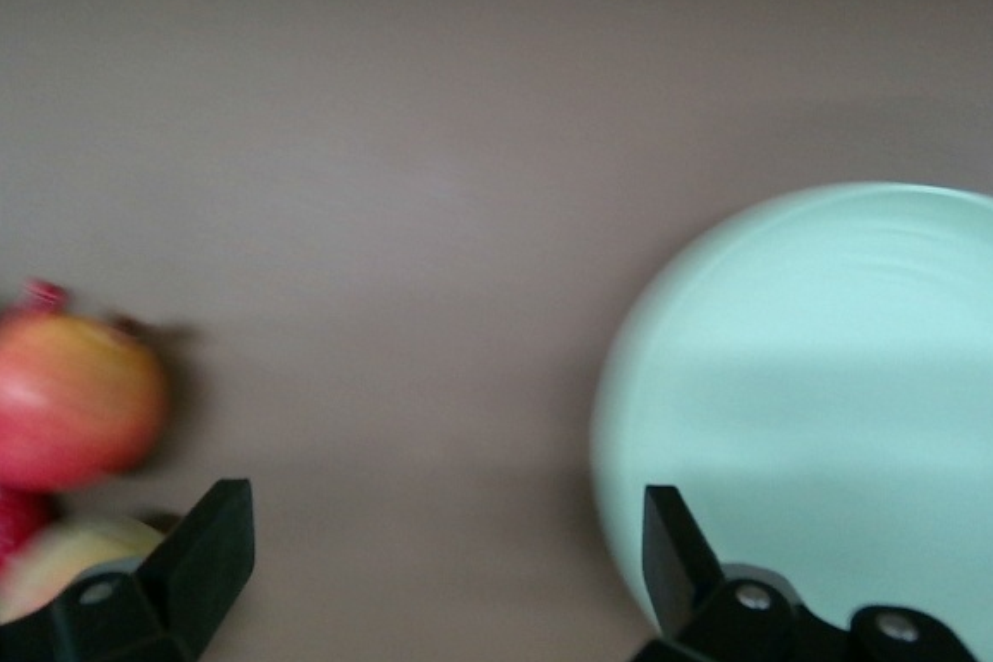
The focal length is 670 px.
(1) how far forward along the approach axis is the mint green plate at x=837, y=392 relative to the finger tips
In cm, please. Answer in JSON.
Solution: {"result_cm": 12.3}
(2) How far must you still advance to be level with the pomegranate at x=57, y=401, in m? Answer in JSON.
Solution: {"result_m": 0.130}
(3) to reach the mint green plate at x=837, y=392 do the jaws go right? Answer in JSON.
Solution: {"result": true}
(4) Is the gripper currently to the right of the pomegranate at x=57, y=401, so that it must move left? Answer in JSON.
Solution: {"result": true}
